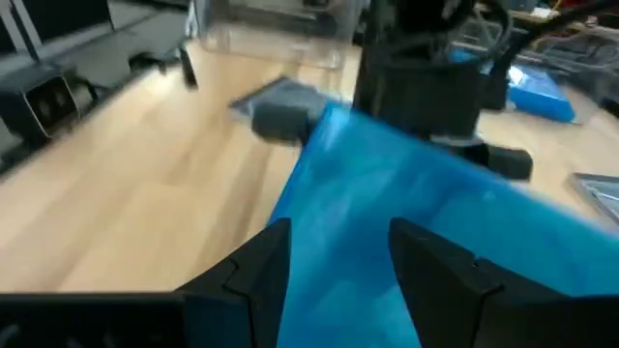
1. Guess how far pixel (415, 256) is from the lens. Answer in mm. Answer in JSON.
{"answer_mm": 85}
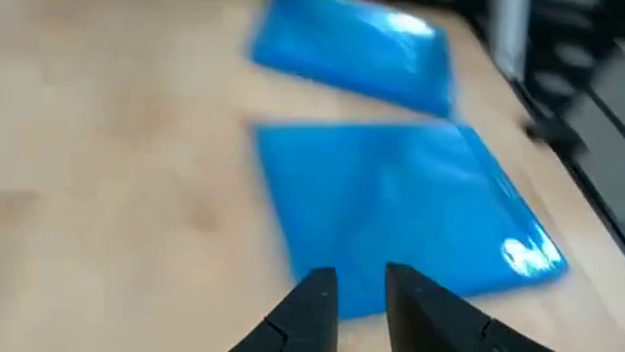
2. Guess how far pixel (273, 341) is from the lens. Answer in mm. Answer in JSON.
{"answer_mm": 67}
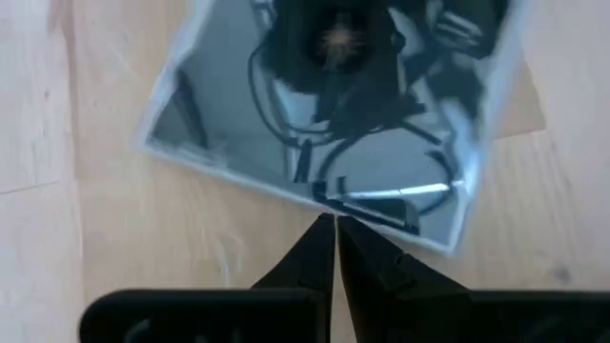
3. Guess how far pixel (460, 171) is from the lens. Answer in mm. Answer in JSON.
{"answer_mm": 117}
